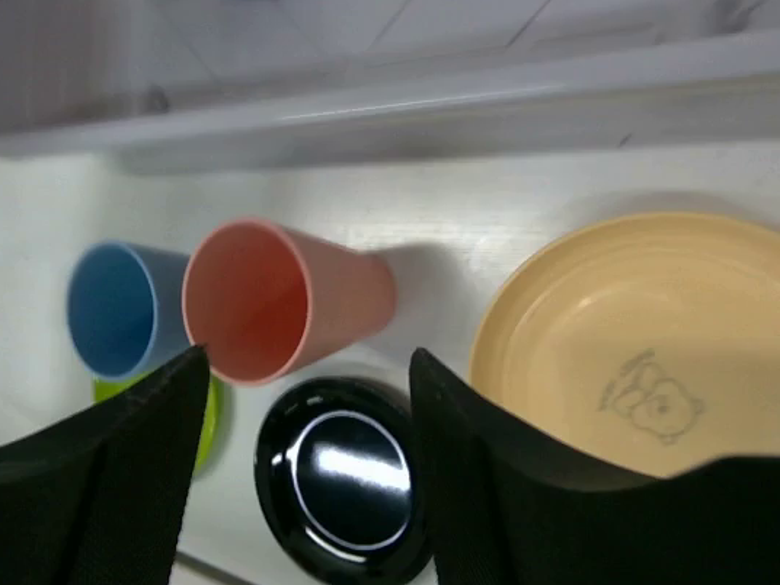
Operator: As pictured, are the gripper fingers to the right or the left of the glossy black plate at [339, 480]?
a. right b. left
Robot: b. left
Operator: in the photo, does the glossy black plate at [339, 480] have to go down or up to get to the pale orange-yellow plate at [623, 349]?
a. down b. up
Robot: b. up
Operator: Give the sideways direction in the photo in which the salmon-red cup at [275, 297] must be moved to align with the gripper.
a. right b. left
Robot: a. right
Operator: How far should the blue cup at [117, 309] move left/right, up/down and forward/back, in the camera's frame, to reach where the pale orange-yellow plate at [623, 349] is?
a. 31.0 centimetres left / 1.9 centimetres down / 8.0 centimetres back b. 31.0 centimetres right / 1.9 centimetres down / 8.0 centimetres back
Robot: b. 31.0 centimetres right / 1.9 centimetres down / 8.0 centimetres back
